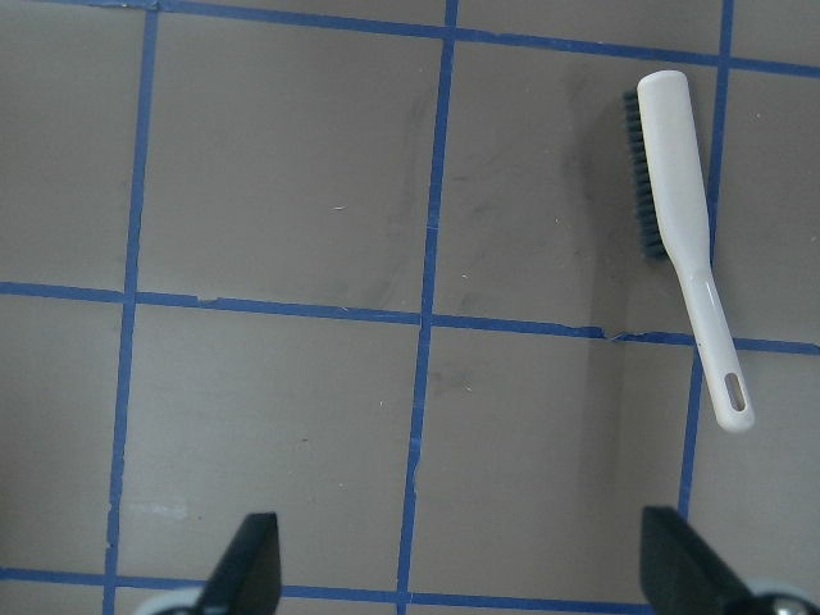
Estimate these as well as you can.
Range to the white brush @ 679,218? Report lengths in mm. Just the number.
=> 451
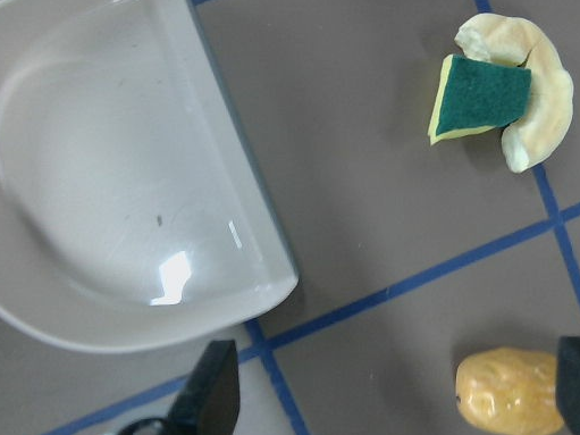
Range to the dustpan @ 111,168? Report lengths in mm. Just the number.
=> 350
